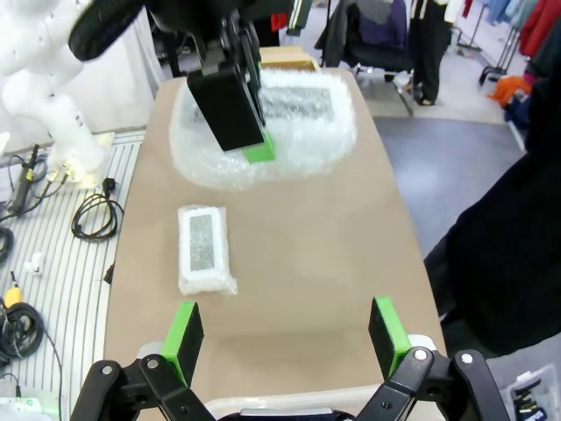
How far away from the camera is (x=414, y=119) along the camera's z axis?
2223 millimetres

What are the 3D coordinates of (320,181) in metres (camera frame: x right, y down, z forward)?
(0.084, -0.075, 0.677)

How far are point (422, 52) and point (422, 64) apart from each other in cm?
10.4

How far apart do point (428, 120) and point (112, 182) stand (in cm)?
224.0

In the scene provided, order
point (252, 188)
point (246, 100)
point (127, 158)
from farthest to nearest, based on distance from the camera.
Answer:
point (127, 158)
point (252, 188)
point (246, 100)

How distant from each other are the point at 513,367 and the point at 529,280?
1296 mm

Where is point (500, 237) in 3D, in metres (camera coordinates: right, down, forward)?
(0.416, 0.038, 0.508)

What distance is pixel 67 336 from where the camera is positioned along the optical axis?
60.3 centimetres

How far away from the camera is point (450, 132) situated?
2.183 meters

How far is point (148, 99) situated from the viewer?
1994mm

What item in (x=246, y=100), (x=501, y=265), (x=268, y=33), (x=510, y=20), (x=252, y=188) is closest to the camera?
(x=246, y=100)

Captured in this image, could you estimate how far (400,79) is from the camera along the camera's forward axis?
96.20 inches

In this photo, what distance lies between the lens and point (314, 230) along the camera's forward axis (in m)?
0.611

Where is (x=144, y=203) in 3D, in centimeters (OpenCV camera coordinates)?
(-29.4, -2.9, 64.6)

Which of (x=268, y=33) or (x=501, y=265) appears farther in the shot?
(x=268, y=33)

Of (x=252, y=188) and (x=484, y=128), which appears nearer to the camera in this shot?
(x=252, y=188)

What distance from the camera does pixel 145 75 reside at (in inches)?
74.17

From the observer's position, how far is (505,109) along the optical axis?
247.2cm

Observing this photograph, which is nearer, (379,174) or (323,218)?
(323,218)

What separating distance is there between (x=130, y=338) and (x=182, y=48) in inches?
108.76

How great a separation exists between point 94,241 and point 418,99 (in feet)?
7.959

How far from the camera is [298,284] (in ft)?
1.803

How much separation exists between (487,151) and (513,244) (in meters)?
2.091
